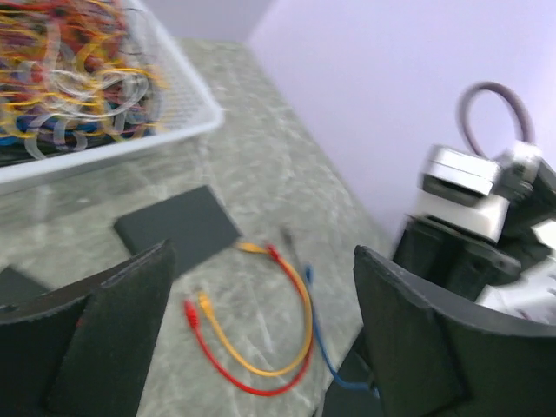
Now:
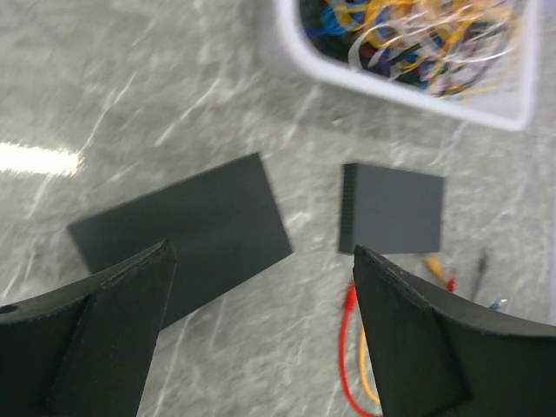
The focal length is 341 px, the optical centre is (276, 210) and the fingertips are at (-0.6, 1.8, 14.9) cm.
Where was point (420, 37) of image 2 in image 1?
[79, 113]
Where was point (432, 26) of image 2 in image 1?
[80, 102]
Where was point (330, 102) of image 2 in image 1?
[68, 189]
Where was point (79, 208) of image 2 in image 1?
out of view
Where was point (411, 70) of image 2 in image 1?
[102, 133]
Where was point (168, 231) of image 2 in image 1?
out of view
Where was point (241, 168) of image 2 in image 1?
out of view
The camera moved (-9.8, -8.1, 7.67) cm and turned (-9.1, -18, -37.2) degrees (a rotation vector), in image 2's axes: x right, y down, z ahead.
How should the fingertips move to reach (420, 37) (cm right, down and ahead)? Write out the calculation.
Match in image 1: (79, 113)
Lens distortion: small
With the camera's turn undone = (79, 113) rotated by (9.1, 18, 37.2) degrees = (297, -2)
Disparity in x = 297 − 420 = -123 px
Pixels from centre = 297 − 276 = 21 px
Depth = (focal length × move right − pixels from centre × move ahead) ÷ disparity = (341 × (-9.8) − 21 × 7.67) ÷ (-123) = (-3341.8 − 161.07) ÷ (-123) = -3502.87 ÷ (-123) = 28.5 cm
Right of the camera ≈ 12.1 cm
Down from the camera ≈ -14.6 cm
Offset = (right, down, depth) − fingertips = (12.1, -14.6, 28.5) − (-0.6, 1.8, 14.9) = (12.7, -16.4, 13.6) cm
Between the fingers? no
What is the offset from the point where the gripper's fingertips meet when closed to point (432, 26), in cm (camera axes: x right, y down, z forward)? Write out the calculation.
Match in image 1: (80, 102)
Lens distortion: small
With the camera's turn undone = (80, 102) rotated by (9.1, 18, 37.2) degrees = (304, -12)
Disparity in x = 304 − 432 = -128 px
Pixels from centre = 304 − 276 = 28 px
Depth = (focal length × move right − pixels from centre × move ahead) ÷ disparity = (341 × (-9.8) − 28 × 7.67) ÷ (-128) = (-3341.8 − 214.76) ÷ (-128) = -3556.56 ÷ (-128) = 27.8 cm
Right of the camera ≈ 12.8 cm
Down from the camera ≈ -15.2 cm
Offset = (right, down, depth) − fingertips = (12.8, -15.2, 27.8) − (-0.6, 1.8, 14.9) = (13.4, -17.0, 12.9) cm
Between the fingers? no
